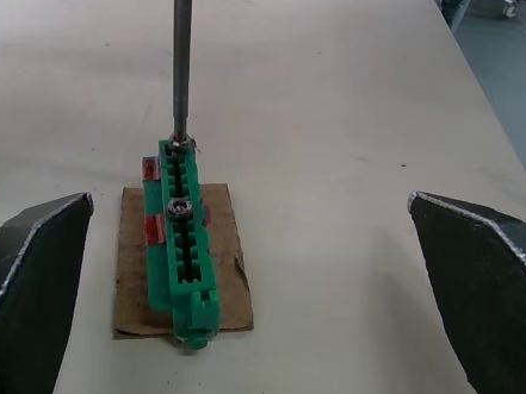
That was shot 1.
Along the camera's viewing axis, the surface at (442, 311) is 9 cm out.
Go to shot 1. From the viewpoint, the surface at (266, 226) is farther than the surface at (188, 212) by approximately 2 cm.
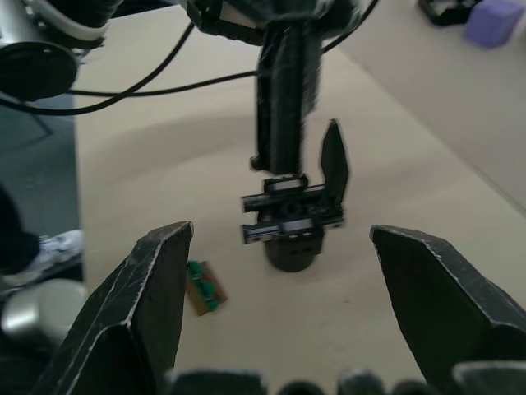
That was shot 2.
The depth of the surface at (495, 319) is 6 cm.
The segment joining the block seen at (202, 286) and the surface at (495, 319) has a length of 23 cm.
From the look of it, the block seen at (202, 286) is 26 cm from the camera.
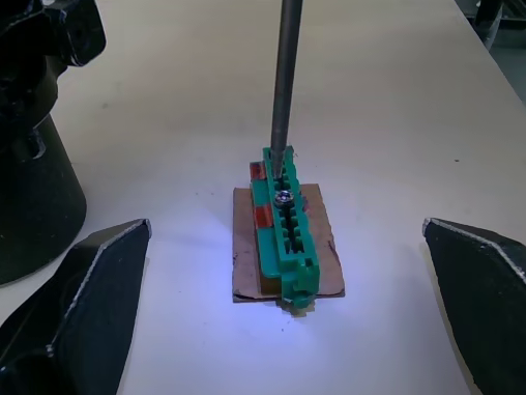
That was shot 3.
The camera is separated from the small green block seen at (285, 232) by 10 cm.
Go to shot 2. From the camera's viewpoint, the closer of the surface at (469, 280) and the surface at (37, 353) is the surface at (469, 280).
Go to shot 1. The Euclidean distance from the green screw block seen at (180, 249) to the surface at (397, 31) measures 14 cm.
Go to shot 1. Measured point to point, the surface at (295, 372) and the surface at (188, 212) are 4 cm apart.
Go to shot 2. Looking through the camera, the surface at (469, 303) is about 6 cm away.
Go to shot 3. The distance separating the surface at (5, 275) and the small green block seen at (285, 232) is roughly 7 cm.
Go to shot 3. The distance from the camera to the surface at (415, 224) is 11 cm.
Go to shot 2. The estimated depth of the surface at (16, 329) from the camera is 35 cm.
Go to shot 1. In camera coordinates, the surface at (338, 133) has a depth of 14 cm.
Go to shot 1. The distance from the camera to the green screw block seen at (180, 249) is 9 cm.
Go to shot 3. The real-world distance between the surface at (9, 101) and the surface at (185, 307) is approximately 6 cm.
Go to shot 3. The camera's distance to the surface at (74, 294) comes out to 6 cm.
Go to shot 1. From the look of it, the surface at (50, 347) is 7 cm from the camera.
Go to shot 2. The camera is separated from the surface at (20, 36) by 22 cm.
